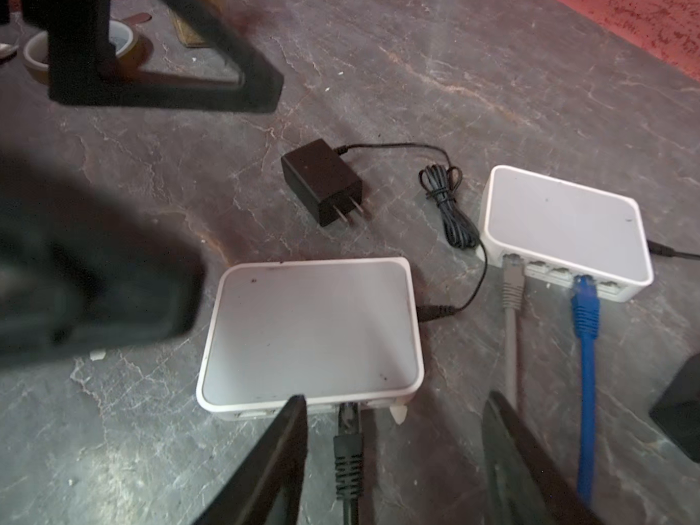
Compared with the black plug near (348, 428), is the grey plug near (511, 281) down or up in the picture?
Answer: Up.
Tell me: right or left, which direction moves the gripper away from the grey plug near (511, 281)?
Answer: Left.
Quick check: is the blue plug near (587, 301) left or right of the hand in the frame?
Answer: Right.
Up or down in the image: which way must the black plug near (348, 428) move to reach the blue plug near (587, 301)?
Answer: Up.
Moving the grey plug near (511, 281) toward the black plug near (348, 428): is that a move to the left or to the right in this view?
Answer: Left.
